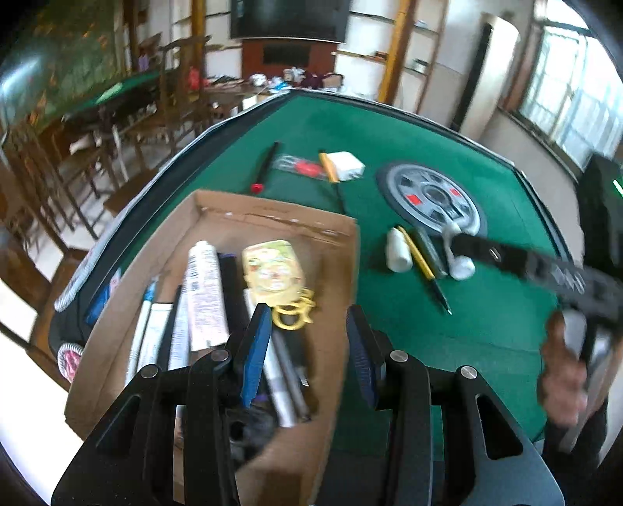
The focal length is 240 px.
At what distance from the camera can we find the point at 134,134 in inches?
44.61

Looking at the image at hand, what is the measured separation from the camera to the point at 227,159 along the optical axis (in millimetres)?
377

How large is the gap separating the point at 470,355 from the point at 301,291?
0.203m

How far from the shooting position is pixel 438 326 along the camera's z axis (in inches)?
8.97

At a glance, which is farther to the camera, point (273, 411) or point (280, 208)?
point (280, 208)

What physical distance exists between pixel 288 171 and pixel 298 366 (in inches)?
11.42

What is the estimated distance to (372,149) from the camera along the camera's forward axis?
0.449 metres

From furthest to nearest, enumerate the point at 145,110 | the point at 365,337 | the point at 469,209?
the point at 145,110, the point at 469,209, the point at 365,337

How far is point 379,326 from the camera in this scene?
0.735 ft

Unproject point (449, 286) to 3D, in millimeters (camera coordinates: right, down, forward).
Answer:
(176, 38, 262)

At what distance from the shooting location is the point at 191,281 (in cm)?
19.9

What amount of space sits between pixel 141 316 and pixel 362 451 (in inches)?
9.14

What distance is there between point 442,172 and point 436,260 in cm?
28.1

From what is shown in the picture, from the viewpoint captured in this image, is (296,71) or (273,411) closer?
(273,411)

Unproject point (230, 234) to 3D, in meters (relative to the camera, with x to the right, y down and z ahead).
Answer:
(-0.090, -0.025, 0.269)

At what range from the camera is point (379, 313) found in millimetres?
233

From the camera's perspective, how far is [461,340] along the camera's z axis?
218 mm
